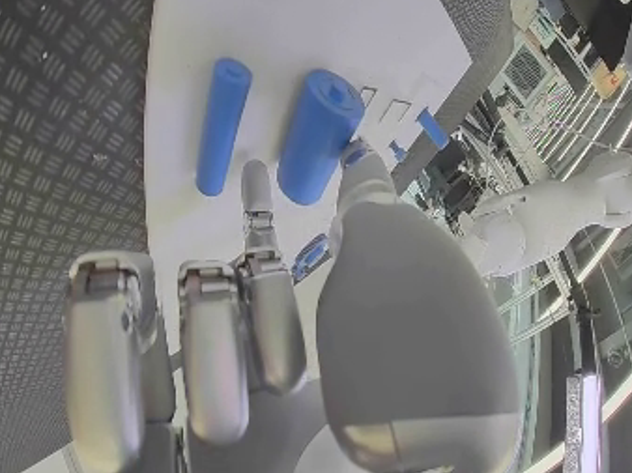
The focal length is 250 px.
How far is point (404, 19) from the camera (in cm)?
13.5
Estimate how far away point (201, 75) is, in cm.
8.2
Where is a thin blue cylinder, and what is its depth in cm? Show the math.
Location: (225, 124)
Edge pixels: (202, 194), (235, 60)
Size in the image = √((235 - 202)² + (194 - 60)²) = 138 px
Real size ≈ 5.0 cm
Depth = focal length × real size / size in the image = 250 × 5.0 / 138 = 9.1 cm
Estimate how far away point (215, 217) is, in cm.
15.7
